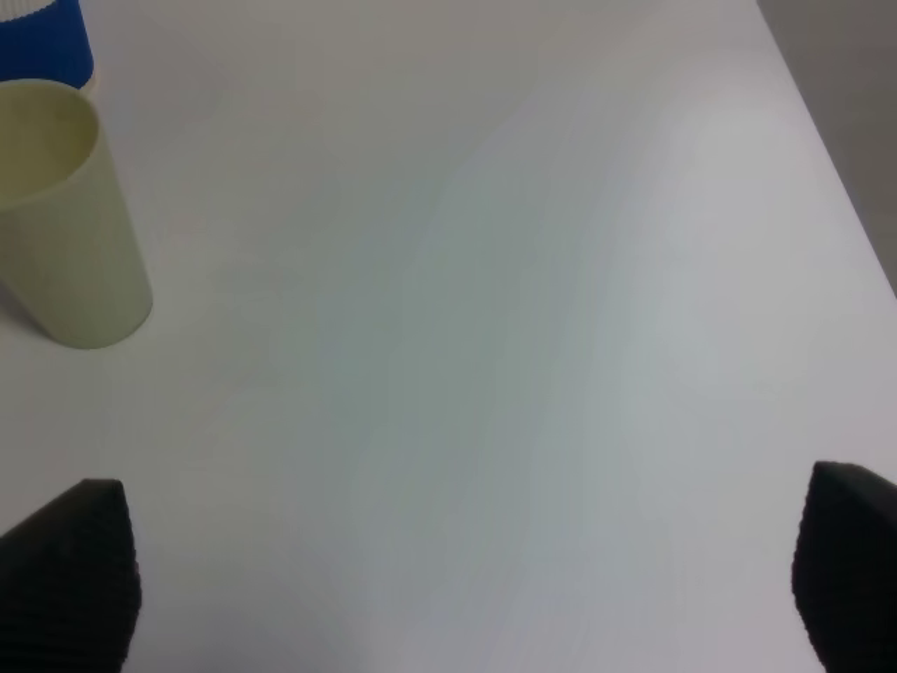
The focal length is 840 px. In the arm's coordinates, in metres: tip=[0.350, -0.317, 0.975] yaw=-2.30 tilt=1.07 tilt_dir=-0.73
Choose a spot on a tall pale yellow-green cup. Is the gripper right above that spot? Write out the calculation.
Tall pale yellow-green cup: pixel (63, 226)
Where the gripper would land: below the image
Error right in the image ≈ -0.150 m
Error up in the image ≈ 0.189 m
Image right, in the arm's axes = (cos(yaw), sin(yaw)) = (cos(-2.30), sin(-2.30)) = (-0.666, -0.746)
Image up, in the arm's axes = (-sin(yaw), cos(yaw)) = (0.746, -0.666)
Move = error right × image right + error up × image up = -0.150 × (-0.666, -0.746) + 0.189 × (0.746, -0.666) = (0.241, -0.014) m
Goal = tip + move = (0.350, -0.317) + (0.241, -0.014) = (0.591, -0.331) m
Distance to move = √(0.241² + (-0.014)²) = 0.241 m
Lined up (within 0.02 m)? 0.241 ≥ 0.02, so no
